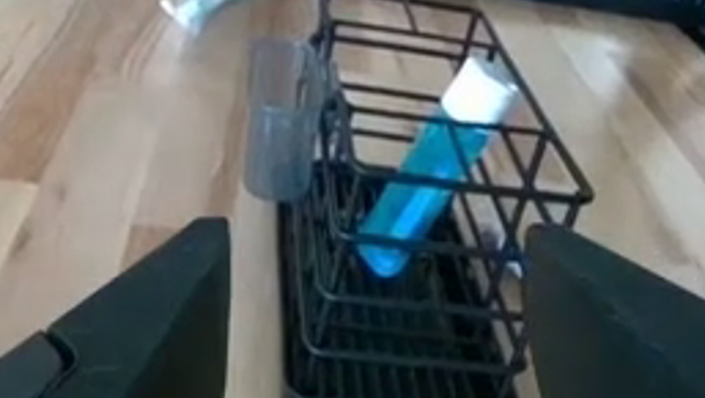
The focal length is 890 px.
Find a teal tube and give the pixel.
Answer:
(415, 177)

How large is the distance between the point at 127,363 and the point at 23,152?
40.2 centimetres

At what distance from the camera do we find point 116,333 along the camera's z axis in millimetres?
75

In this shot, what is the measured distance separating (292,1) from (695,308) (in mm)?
639

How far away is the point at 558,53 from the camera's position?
27.62 inches

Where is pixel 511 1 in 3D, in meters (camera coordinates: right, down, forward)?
(0.141, -0.177, 0.790)

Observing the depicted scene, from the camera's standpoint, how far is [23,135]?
453mm

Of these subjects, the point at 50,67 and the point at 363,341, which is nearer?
the point at 363,341

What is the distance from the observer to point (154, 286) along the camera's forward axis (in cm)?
8.5

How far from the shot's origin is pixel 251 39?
61.2 cm

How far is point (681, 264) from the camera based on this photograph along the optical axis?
46.9cm

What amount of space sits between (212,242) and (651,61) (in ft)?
2.246

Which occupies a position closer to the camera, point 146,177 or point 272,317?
point 272,317

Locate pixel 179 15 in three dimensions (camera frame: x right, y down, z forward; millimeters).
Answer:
(-123, -130, 614)

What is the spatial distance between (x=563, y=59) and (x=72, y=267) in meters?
0.446

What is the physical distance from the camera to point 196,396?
0.086 metres

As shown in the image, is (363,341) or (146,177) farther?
(146,177)

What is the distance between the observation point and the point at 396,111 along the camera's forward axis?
0.562 meters
